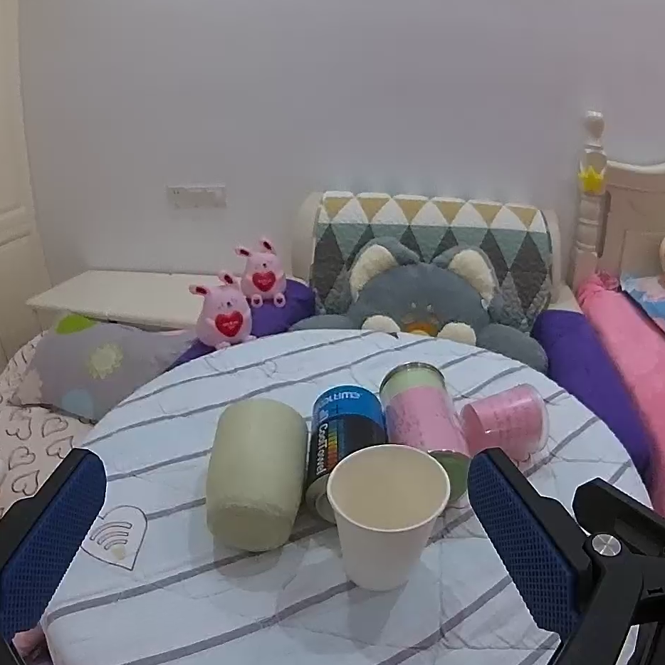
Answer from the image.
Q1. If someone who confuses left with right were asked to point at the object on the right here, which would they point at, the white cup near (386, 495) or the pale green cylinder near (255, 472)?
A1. the pale green cylinder

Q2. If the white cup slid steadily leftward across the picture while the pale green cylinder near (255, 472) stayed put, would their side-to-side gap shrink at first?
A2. yes

